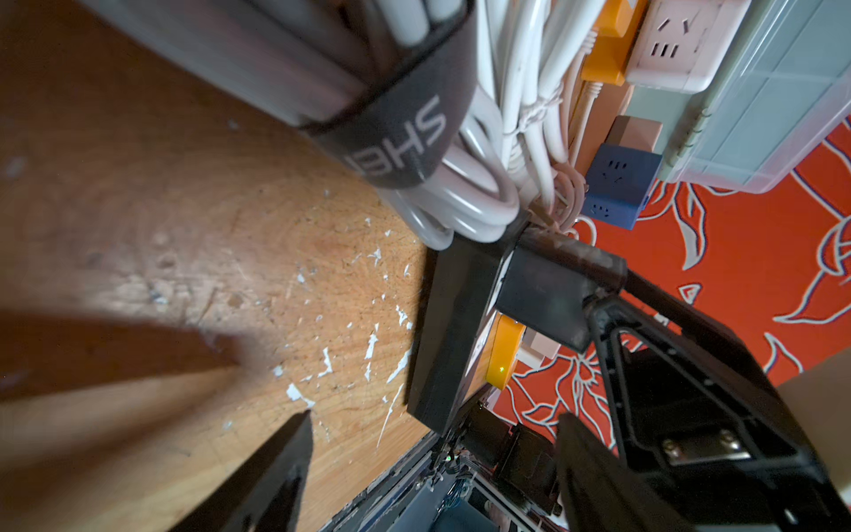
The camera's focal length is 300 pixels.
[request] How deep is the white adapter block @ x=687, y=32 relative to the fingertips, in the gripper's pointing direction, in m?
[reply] 0.193
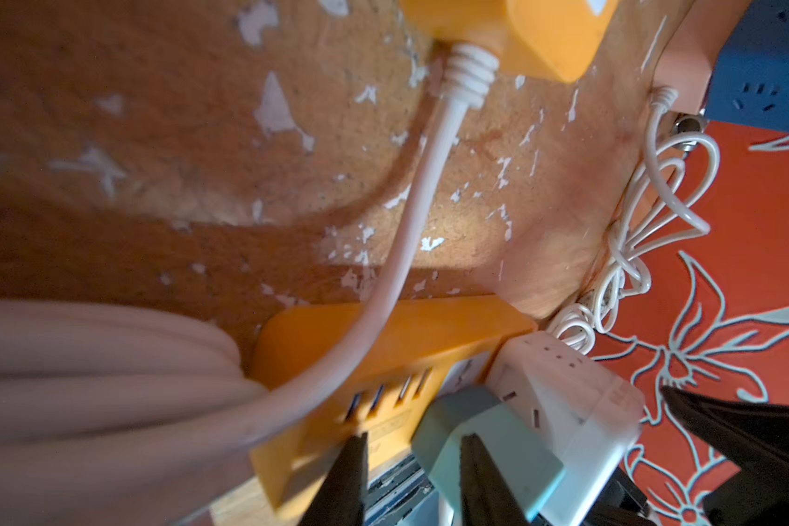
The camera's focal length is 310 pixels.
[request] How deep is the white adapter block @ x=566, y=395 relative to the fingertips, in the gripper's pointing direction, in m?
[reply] 0.031
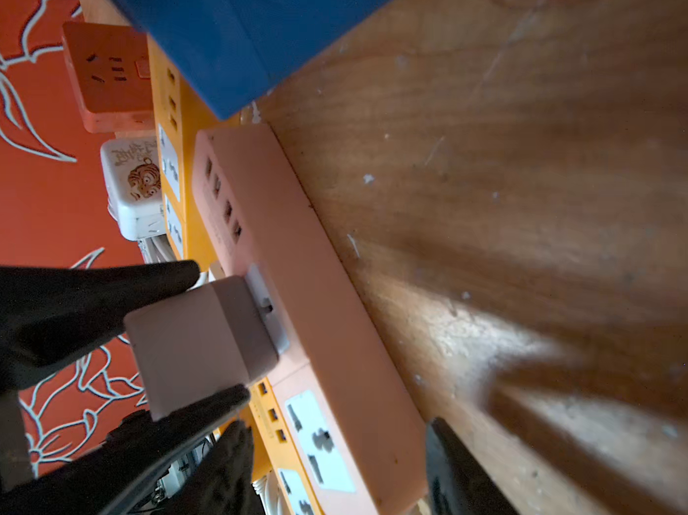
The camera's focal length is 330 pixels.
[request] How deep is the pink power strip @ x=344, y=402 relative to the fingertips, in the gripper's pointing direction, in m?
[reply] 0.015
